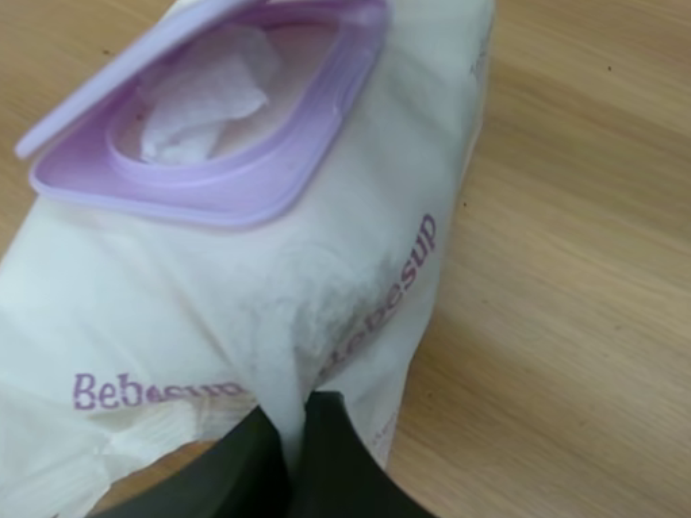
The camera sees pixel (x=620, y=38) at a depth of 29 cm.
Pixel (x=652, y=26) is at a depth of 29 cm.
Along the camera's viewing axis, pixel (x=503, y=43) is 29 cm out.
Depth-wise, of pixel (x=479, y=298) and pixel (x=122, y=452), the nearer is pixel (x=122, y=452).
